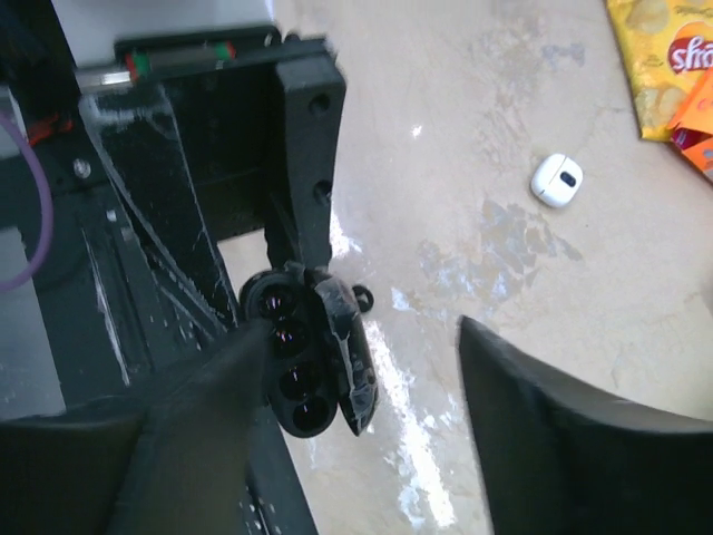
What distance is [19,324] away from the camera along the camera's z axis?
0.36m

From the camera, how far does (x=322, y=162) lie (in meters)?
0.15

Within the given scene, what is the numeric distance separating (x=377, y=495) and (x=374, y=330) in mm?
141

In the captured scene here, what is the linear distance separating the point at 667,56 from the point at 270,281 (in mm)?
567

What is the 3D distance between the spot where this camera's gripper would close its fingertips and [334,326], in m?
0.01

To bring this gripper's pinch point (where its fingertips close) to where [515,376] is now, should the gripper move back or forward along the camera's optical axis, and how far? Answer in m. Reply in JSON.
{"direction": "back", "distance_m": 0.058}

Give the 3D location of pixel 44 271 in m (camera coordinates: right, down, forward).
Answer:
(-0.272, -0.002, 0.366)

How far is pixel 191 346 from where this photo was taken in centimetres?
37.4

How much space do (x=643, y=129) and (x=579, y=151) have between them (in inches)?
3.18

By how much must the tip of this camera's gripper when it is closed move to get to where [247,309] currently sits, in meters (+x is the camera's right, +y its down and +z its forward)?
(-0.040, -0.005, 0.007)

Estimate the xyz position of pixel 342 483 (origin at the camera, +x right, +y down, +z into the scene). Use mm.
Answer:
(-19, 177, 370)

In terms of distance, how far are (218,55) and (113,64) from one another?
29mm

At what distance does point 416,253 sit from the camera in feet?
1.39

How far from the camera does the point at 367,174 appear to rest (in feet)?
1.43

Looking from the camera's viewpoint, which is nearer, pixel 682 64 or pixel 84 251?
pixel 84 251

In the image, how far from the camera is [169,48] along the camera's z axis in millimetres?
125

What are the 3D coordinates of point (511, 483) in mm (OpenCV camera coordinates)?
(31, 45, 93)

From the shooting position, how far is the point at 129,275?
37.8 cm

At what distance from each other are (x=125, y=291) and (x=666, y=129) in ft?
1.89

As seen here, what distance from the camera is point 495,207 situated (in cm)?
44.7

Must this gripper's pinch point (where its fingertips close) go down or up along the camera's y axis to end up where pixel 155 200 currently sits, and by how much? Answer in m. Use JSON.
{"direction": "up", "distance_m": 0.040}

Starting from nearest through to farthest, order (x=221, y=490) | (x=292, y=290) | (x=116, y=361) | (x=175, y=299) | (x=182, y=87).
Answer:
1. (x=221, y=490)
2. (x=182, y=87)
3. (x=292, y=290)
4. (x=175, y=299)
5. (x=116, y=361)

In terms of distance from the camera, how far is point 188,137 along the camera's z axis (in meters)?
0.14

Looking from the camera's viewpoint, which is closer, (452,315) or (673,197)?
(452,315)

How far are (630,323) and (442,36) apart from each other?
36.7 cm

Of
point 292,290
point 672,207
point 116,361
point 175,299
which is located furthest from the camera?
point 672,207
